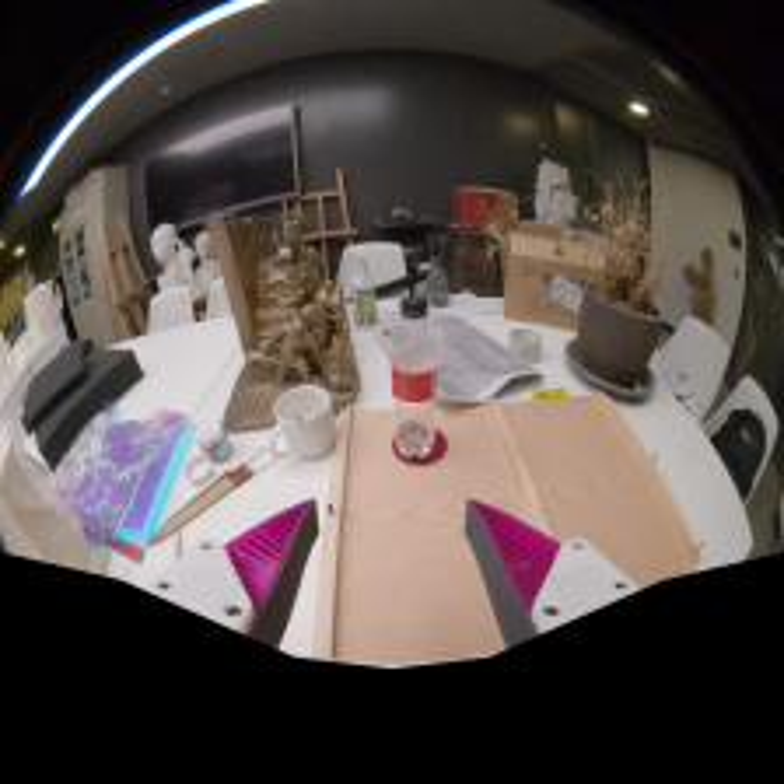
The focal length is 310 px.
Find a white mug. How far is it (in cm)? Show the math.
Position in the image: (313, 432)
Opposite edges: (278, 421), (334, 421)
Apparent size = 334 - 278 = 56 px
Physical size ≈ 8.3 cm
Depth = focal length × physical size / apparent size = 310 × 8.3 / 56 = 45.9 cm
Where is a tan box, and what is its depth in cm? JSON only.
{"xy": [540, 253], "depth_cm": 75.9}
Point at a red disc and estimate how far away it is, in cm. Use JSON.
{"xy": [439, 446], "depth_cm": 48.2}
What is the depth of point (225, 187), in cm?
169.9
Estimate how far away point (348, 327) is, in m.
0.795
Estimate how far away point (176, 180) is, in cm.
153.6
